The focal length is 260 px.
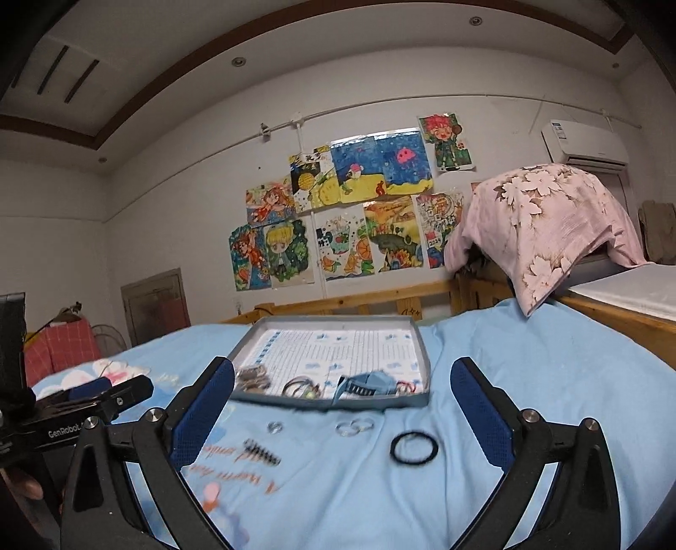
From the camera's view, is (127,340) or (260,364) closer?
(260,364)

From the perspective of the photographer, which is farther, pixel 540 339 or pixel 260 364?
pixel 260 364

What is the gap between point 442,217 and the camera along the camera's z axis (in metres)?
1.20

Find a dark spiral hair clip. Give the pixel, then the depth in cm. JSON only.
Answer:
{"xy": [262, 452], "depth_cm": 25.3}

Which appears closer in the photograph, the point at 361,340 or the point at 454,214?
the point at 361,340

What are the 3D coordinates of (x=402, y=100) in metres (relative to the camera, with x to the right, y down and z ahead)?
(0.355, -1.041, 1.171)

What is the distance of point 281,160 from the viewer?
1.34 metres

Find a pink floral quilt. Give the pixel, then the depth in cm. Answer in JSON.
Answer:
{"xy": [540, 224], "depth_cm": 42.7}

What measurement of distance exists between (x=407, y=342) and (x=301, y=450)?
314mm

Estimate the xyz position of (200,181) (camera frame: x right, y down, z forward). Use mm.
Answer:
(-938, -693, 1463)

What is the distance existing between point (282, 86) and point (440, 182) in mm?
1174

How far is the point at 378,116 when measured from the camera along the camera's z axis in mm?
1210

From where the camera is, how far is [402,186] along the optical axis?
1.23 meters

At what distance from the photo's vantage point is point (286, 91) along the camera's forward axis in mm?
1293

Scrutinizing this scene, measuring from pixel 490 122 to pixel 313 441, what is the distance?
64.30 inches

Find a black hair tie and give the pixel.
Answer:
(414,448)

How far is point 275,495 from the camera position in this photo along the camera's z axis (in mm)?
173

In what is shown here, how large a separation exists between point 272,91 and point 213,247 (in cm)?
110.2

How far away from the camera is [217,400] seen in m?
0.09

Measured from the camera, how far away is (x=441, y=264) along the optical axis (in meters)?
1.23
